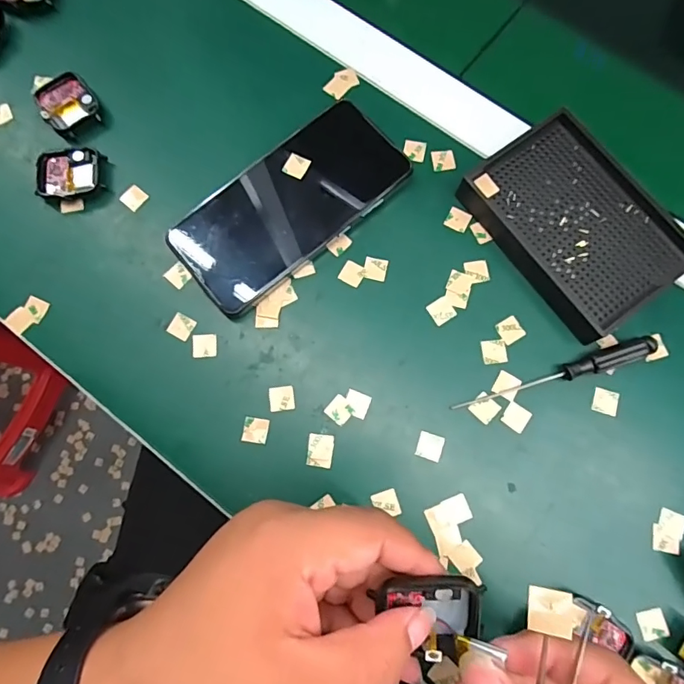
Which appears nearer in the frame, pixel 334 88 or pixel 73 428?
pixel 334 88

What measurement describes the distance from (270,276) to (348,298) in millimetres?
54

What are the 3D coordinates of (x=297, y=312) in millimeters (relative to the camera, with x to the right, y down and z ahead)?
(-30, -20, 320)

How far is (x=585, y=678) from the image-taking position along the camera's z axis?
0.182 metres

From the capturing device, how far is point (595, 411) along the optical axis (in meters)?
0.305

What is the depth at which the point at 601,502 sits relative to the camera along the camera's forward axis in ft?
0.957

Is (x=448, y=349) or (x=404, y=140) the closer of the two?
(x=448, y=349)

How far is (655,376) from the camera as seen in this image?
1.012ft

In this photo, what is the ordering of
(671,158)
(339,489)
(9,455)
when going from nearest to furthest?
(339,489)
(671,158)
(9,455)

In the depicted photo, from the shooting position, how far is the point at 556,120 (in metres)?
0.327

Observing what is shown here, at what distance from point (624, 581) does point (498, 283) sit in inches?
7.62

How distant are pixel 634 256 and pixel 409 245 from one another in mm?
146

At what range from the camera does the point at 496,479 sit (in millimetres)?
297

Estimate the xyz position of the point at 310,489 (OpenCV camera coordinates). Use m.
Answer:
(-0.020, 0.091, 0.295)

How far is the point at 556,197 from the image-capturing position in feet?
1.059

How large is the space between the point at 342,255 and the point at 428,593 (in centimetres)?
21.3

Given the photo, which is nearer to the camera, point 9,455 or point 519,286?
point 519,286

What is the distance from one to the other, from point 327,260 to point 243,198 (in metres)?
0.070

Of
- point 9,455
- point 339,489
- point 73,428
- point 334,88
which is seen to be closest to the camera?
point 339,489

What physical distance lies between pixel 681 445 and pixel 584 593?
4.44 inches

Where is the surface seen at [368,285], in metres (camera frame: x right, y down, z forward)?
(0.018, -0.038, 0.325)

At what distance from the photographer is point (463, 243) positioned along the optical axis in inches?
13.00

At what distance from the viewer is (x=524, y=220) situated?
31.9cm
